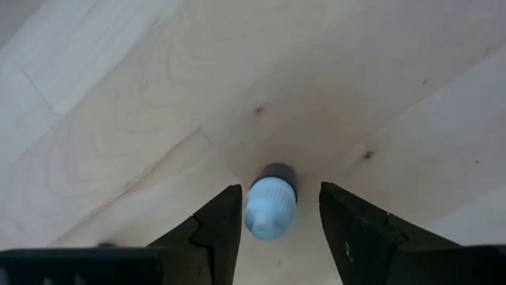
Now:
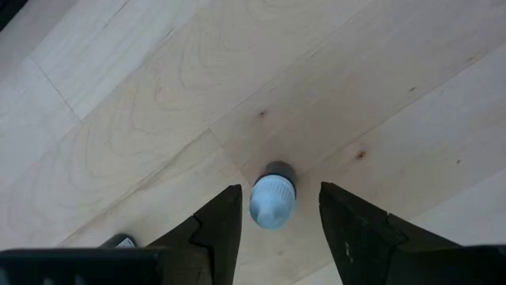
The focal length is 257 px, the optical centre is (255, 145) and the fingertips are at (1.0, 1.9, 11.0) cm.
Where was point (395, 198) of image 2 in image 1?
[404, 204]
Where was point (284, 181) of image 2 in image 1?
[283, 185]
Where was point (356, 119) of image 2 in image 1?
[361, 116]
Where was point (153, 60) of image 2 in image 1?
[138, 52]
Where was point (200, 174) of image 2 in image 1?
[192, 177]
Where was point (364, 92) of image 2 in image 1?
[368, 87]
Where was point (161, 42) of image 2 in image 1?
[147, 33]
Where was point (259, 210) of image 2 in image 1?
[255, 220]
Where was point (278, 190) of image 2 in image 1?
[277, 195]
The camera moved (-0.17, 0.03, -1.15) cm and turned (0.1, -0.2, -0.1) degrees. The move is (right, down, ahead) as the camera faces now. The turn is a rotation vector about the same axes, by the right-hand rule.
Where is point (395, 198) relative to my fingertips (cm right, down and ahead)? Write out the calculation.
Same point in image 1: (404, 204)
Lens distortion: small
Without the rotation = (404, 204) rotated by (-0.1, 0.2, 0.1) degrees = (405, 205)
Shift in x = 405 - 395 = 10 px
Pixels from centre = 405 - 255 = 150 px
Depth = (focal length * move right - pixels from centre * move ahead) / shift = (257 * (-0.17) - 150 * (-1.15)) / 10 = (-43.69 - (-172.5)) / 10 = 128.81 / 10 = 12.9 cm
Right of the camera = (x - centre x) * depth / focal length = (395 - 255) * 12.9 / 257 = 7.0 cm
Down from the camera = (y - centre y) * depth / focal length = (198 - 145) * 12.9 / 257 = 2.7 cm
From the fingertips = (right, down, depth) - fingertips = (7.0, 2.7, 12.9) - (1.0, 1.9, 11.0) = (6.0, 0.8, 1.9) cm
Between the fingers? no
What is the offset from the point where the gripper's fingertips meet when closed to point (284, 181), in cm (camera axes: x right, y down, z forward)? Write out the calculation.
Same point in image 1: (283, 185)
Lens distortion: small
Without the rotation = (283, 185) rotated by (-0.1, 0.2, 0.1) degrees = (284, 186)
Shift in y = 186 - 181 = 5 px, too small to triangulate
Depth: about 10.2 cm
Right of the camera = (x - centre x) * depth / focal length = (284 - 255) * 10.2 / 257 = 1.2 cm
Down from the camera = (y - centre y) * depth / focal length = (181 - 145) * 10.2 / 257 = 1.4 cm
From the fingertips = (right, down, depth) - fingertips = (1.2, 1.4, 10.2) - (1.0, 1.9, 11.0) = (0.2, -0.5, -0.8) cm
Between the fingers? yes
